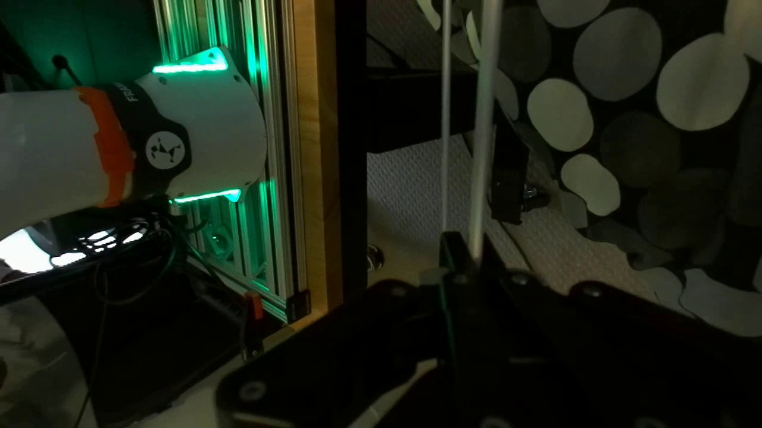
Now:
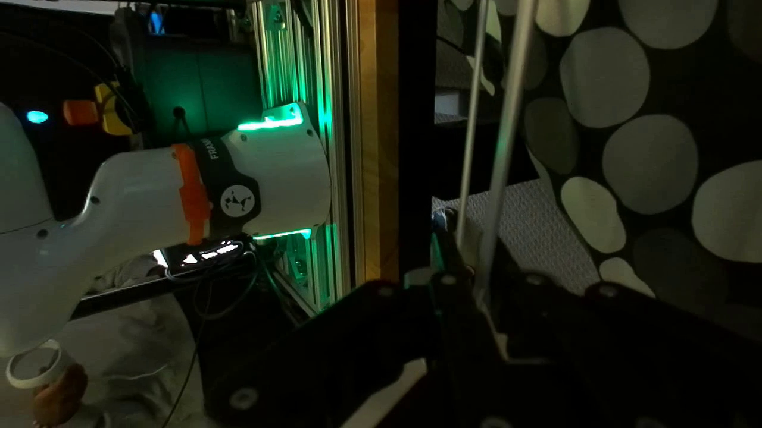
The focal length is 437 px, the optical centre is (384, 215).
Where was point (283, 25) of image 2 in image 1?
out of view
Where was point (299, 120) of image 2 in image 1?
[223, 65]
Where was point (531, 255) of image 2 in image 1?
[430, 225]
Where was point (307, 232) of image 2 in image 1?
[236, 193]
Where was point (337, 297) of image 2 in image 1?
[277, 264]
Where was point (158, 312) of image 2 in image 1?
[22, 325]
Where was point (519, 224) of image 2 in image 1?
[417, 197]
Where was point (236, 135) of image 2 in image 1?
[152, 78]
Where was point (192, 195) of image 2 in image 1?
[111, 143]
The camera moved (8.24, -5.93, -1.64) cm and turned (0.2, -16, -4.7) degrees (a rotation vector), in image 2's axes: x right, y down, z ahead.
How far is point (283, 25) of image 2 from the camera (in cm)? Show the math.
Match in image 1: out of view, so can't triangulate
Estimated depth ≈ 57.2 cm
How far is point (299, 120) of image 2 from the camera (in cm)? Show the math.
Match in image 1: (223, 65)
Lens distortion: small
Corrected for the turn = (223, 65) rotated by (-0.2, 16, 4.7) degrees = (363, 68)
Disparity in x = 363 − 299 = 64 px
Pixels from centre = 363 − 384 = -21 px
Depth = (focal length × move right − pixels from centre × move ahead) ÷ disparity = (437 × 8.24 − (-21) × (-1.64)) ÷ 64 = (3600.88 − 34.44) ÷ 64 = 3566.44 ÷ 64 = 55.7 cm
